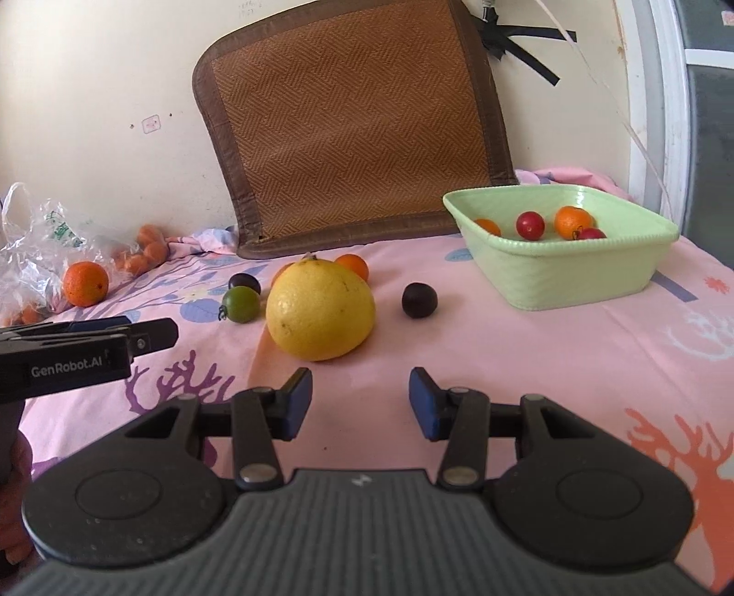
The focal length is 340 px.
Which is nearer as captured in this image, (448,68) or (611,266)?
(611,266)

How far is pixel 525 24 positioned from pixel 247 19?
0.382 metres

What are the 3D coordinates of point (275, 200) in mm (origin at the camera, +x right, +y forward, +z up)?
(-117, 454, 132)

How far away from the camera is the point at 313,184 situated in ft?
1.445

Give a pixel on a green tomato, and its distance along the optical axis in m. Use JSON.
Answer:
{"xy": [240, 304], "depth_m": 0.246}

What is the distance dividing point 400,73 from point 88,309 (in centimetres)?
50.0

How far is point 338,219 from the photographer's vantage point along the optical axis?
1.443ft

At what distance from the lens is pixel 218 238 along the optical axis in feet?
1.476

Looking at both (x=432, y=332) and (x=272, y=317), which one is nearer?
(x=272, y=317)

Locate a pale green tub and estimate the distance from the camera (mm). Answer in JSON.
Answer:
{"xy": [569, 271], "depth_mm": 181}

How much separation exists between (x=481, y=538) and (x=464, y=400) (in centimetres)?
5.2

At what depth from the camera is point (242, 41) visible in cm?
33.9

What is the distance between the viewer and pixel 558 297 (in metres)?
0.197

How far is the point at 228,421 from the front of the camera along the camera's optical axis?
0.288ft

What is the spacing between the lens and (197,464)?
0.172 ft

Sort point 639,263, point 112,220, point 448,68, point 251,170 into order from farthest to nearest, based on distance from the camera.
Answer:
1. point 112,220
2. point 251,170
3. point 448,68
4. point 639,263

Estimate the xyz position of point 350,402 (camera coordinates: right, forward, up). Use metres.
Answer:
(-0.005, 0.167, -0.054)

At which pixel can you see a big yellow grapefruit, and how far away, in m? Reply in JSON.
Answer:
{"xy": [320, 310], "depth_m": 0.176}

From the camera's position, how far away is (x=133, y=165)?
43.0cm

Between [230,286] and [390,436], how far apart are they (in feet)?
0.616
